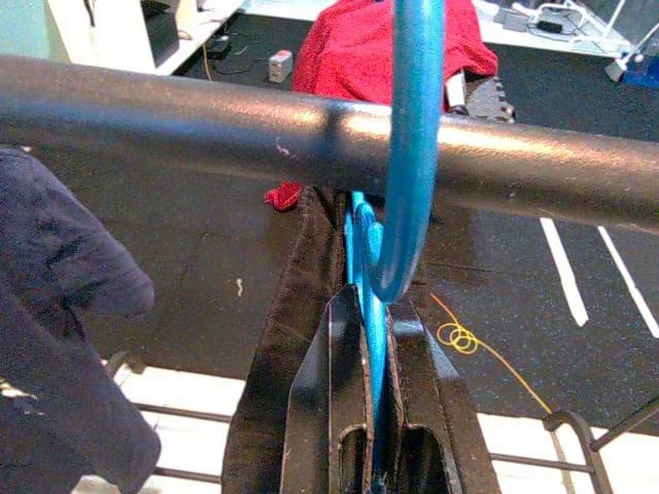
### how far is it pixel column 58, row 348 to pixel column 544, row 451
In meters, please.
0.957 m

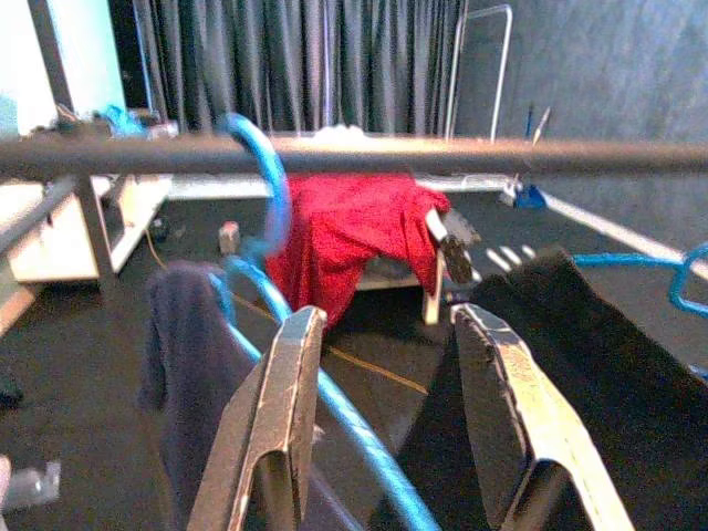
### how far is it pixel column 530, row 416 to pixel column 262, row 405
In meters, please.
0.043 m

